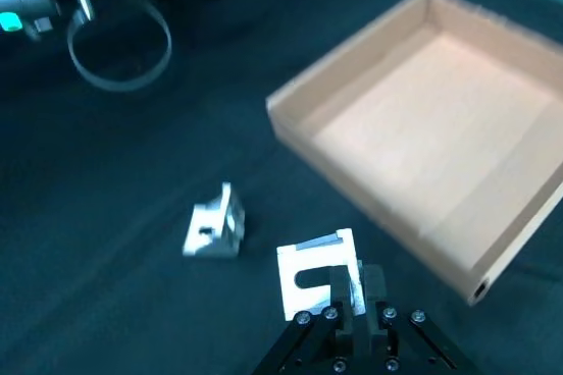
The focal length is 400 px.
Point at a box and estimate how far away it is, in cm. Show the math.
Position in the image: (454, 122)
Endpoints: (357, 33), (561, 197)
Span in the image = √((561 − 357)² + (197 − 33)²) = 262 px
Real span ≈ 20.4 cm
Depth = focal length × real span / span in the image = 400 × 20.4 / 262 = 31.1 cm
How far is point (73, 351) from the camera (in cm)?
25.1
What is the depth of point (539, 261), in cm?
26.3
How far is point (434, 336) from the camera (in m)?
0.123
